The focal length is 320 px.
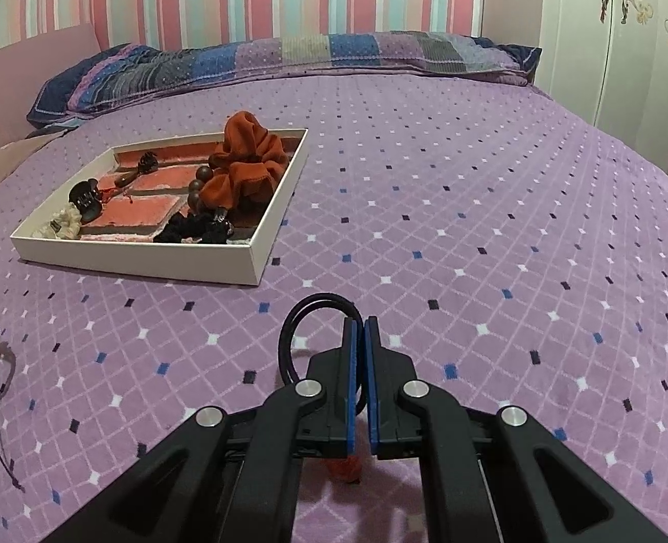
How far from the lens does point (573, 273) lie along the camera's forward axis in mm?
200

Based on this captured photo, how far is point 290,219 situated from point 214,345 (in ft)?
0.461

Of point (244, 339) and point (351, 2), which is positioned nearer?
point (244, 339)

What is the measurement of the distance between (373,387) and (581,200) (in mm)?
369

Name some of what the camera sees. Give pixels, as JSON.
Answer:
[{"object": "black hair tie", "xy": [305, 326]}, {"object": "white wardrobe", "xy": [636, 25]}]

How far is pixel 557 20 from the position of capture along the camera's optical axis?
27.43 inches

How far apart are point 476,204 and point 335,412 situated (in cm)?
27.0

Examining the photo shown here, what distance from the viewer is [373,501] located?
0.357ft

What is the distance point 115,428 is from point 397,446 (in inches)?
6.22

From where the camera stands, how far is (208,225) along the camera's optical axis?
0.827 ft

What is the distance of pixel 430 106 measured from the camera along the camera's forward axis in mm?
562

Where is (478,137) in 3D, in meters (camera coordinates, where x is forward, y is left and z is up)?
(0.429, -0.227, 0.210)

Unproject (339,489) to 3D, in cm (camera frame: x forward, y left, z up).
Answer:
(11.4, -0.1, -9.6)

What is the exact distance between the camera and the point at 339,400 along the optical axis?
80mm

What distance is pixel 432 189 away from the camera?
1.002 ft

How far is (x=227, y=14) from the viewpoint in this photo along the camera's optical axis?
3.920 feet

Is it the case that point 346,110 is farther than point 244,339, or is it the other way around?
point 346,110

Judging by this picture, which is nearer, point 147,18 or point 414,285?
point 414,285
